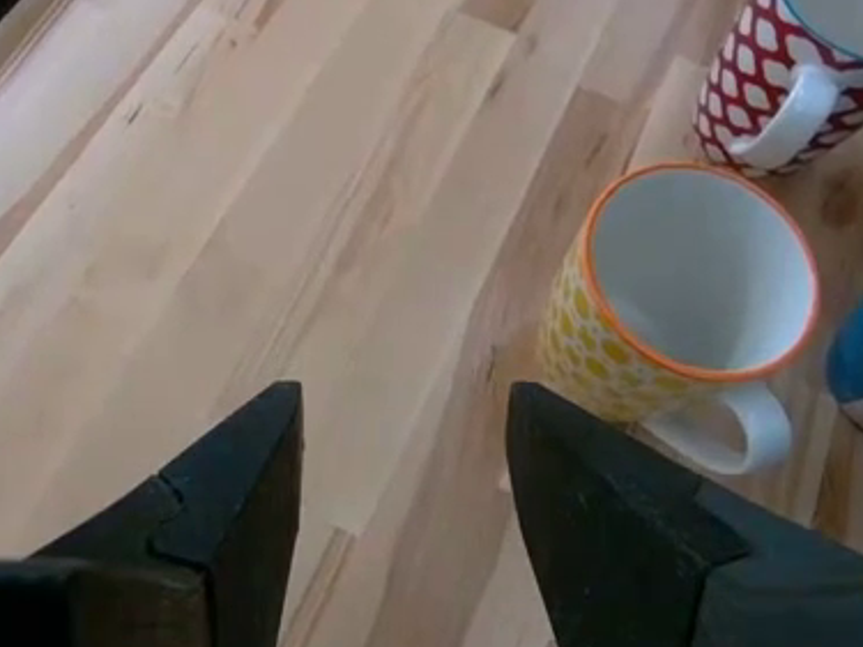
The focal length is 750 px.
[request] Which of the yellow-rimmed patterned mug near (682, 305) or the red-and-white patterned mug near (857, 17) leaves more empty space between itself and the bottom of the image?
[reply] the red-and-white patterned mug
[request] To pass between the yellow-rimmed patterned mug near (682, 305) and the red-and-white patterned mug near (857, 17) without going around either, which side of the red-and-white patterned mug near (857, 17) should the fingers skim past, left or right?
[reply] left
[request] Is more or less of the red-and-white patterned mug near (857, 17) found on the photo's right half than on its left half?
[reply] more
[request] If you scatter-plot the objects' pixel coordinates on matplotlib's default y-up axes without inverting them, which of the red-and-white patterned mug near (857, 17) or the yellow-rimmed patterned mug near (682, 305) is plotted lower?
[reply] the red-and-white patterned mug
